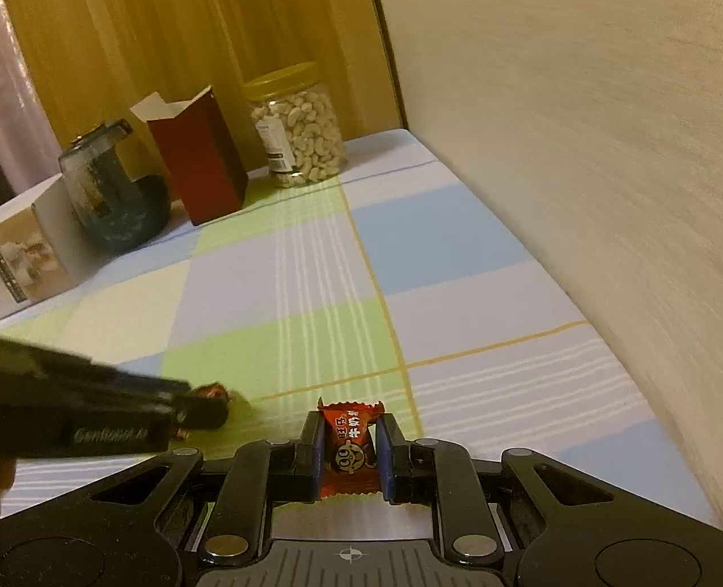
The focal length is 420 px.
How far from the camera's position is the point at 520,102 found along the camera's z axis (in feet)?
0.813

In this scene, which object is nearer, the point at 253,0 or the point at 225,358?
the point at 225,358

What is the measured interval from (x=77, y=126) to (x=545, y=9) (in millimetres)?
608

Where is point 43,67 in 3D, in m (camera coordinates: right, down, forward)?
(-0.455, -0.341, 0.418)

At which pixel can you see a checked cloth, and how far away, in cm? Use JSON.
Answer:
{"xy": [295, 281], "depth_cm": 34.0}

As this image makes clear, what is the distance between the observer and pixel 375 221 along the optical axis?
0.387 metres

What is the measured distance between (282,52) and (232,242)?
0.284m

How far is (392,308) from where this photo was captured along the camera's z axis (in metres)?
0.286

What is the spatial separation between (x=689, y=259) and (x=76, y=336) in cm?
49.4

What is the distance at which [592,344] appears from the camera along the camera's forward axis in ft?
0.719

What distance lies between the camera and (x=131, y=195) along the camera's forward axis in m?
0.461

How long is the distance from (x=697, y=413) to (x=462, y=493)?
15.3 centimetres

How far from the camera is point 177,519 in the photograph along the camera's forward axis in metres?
0.065

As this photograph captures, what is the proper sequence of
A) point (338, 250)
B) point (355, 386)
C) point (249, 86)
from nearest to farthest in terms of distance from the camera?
point (355, 386) → point (338, 250) → point (249, 86)

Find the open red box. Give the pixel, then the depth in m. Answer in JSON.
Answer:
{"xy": [201, 154], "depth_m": 0.437}

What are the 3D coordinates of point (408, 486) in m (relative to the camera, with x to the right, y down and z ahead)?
(0.011, 0.043, 0.088)

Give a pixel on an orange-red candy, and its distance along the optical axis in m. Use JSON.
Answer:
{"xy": [351, 449], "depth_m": 0.125}

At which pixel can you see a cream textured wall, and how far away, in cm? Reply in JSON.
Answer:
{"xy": [607, 128], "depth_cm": 16.8}

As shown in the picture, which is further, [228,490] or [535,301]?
[535,301]

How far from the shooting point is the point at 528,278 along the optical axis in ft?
0.905

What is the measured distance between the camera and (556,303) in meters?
0.252
